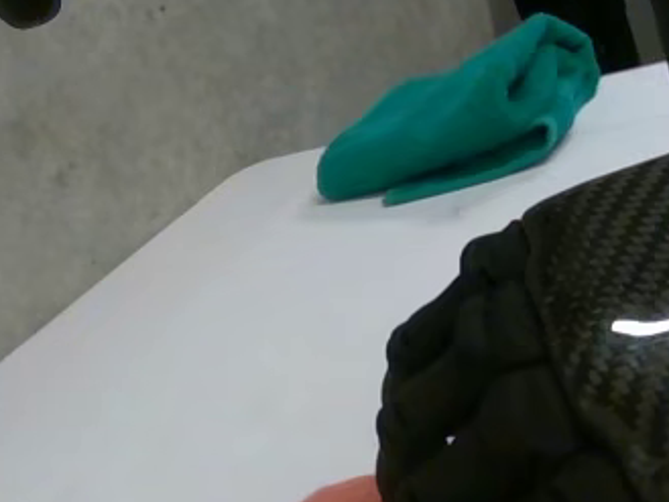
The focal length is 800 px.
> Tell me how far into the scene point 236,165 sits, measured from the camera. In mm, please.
970
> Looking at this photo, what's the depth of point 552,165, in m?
0.576
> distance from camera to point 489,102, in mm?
570
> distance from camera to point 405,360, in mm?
208
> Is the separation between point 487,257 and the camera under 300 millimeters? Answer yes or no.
yes
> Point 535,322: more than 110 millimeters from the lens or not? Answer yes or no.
yes
